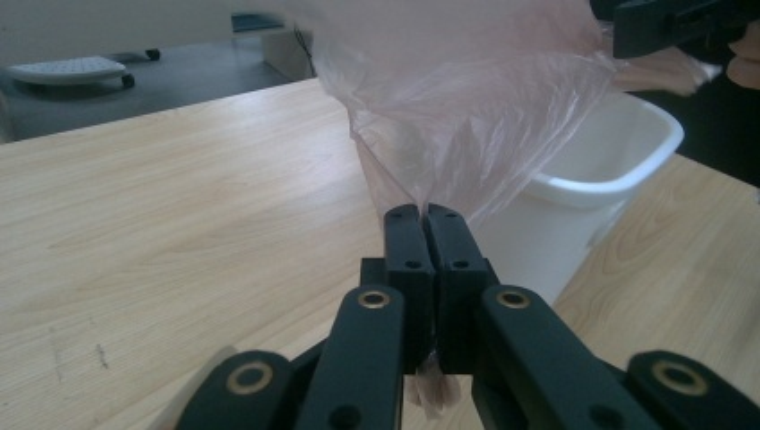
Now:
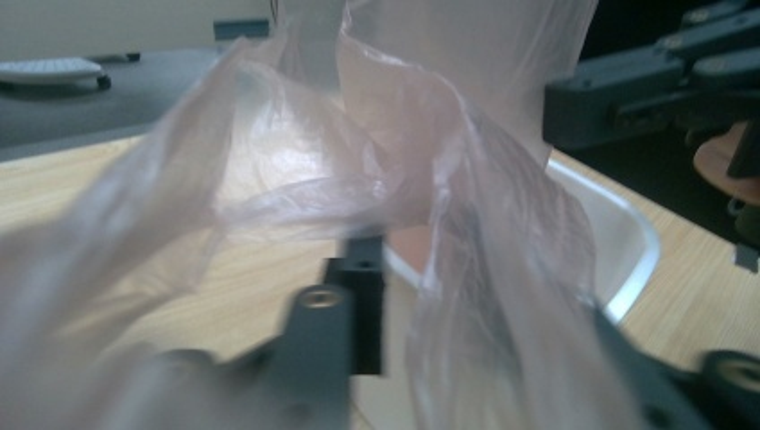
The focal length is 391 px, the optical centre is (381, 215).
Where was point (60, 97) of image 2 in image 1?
[88, 97]
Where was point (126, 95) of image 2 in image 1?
[150, 92]
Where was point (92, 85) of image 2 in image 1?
[117, 83]
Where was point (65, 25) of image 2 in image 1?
[94, 24]
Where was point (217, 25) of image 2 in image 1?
[235, 17]
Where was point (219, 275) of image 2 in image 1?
[272, 216]
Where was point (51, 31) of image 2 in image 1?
[81, 30]
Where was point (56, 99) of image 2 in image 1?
[84, 98]
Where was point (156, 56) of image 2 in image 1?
[176, 54]
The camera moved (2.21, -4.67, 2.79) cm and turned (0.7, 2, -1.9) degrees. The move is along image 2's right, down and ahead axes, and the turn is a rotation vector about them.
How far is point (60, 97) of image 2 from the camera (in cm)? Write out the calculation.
Same point in image 1: (88, 97)
Lens distortion: small
Corrected for the turn = (88, 97) rotated by (-0.7, -2, 1.9) degrees = (71, 89)
Disparity in x = 71 - 60 = 11 px
Pixels from centre = 71 - 381 = -310 px
Depth = (focal length × move right - pixels from centre × move ahead) / disparity = (391 × 2.21 - (-310) × 2.79) / 11 = (864.11 - (-864.9)) / 11 = 1729.01 / 11 = 157.2 cm
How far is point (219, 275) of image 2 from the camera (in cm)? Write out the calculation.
Same point in image 1: (272, 216)
Lens distortion: small
Corrected for the turn = (272, 216) rotated by (-0.7, -2, 1.9) degrees = (257, 217)
Disparity in y = 217 - 275 = -58 px
Pixels from centre = 217 - 215 = 2 px
Depth = (focal length × move down - pixels from centre × move ahead) / disparity = (391 × (-4.67) - 2 × 2.79) / (-58) = (-1825.97 - 5.58) / (-58) = -1831.55 / (-58) = 31.6 cm
